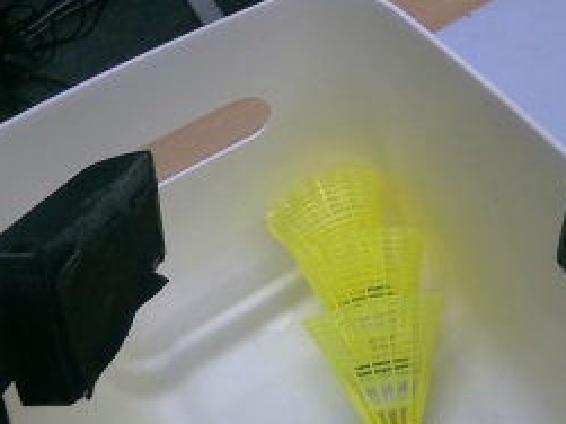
Need depth of the spot at pixel column 102, row 102 from the camera. In centimeters, please. Answer in a sentence.
In this image, the depth of the spot at pixel column 102, row 102 is roughly 18.3 cm.
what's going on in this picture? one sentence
a gripper with dark fingers is over a white plastic bin that has a few yellow shuttlecocks stacked together inside.
What's the depth to the smooth bin @ column 481, row 154, in centimeters? Answer in a sentence.
The distance between the lens and the smooth bin @ column 481, row 154 is 16.4 cm.
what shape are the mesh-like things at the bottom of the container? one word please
conical
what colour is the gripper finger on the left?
it's black.
Depth of the spot at pixel column 48, row 77 from the viewer, in centimeters? Answer in a sentence.
By my estimate, the spot at pixel column 48, row 77 is 151.0 cm from the camera.
